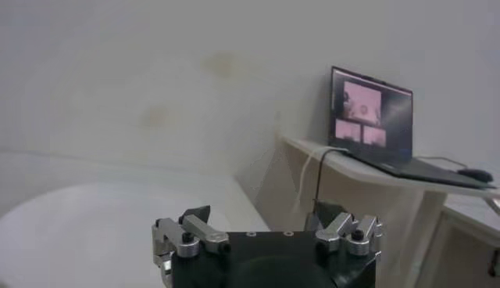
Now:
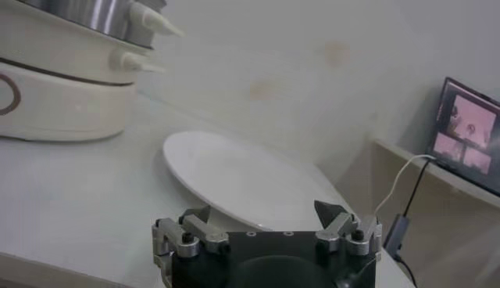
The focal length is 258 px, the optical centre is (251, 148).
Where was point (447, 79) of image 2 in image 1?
[333, 68]
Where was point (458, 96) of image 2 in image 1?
[346, 82]
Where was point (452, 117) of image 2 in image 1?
[345, 103]
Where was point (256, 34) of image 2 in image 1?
[132, 59]
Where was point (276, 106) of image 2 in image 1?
[175, 129]
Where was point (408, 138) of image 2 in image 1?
[314, 129]
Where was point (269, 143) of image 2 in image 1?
[179, 168]
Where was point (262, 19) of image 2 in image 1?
[133, 42]
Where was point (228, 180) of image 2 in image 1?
[102, 239]
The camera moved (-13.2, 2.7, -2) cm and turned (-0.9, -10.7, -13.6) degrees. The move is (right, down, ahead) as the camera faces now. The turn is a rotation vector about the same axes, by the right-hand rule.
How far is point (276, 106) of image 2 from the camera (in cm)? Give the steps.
In image 1: (175, 129)
Lens distortion: small
Without the rotation = (175, 129) rotated by (0.9, 10.7, 13.6) degrees = (231, 114)
Parallax in x = 231 - 276 = -45 px
Pixels from centre = 231 - 251 = -20 px
Depth = (focal length * move right - pixels from centre * move ahead) / parallax = (258 * (-13.2) - (-20) * (-2)) / (-45) = (-3405.6 - 40) / (-45) = -3445.6 / (-45) = 76.6 cm
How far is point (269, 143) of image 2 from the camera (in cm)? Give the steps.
In image 1: (179, 168)
Lens distortion: small
Without the rotation = (179, 168) rotated by (0.9, 10.7, 13.6) degrees = (226, 152)
Parallax in x = 226 - 269 = -43 px
Pixels from centre = 226 - 251 = -25 px
Depth = (focal length * move right - pixels from centre * move ahead) / parallax = (258 * (-13.2) - (-25) * (-2)) / (-43) = (-3405.6 - 50) / (-43) = -3455.6 / (-43) = 80.4 cm
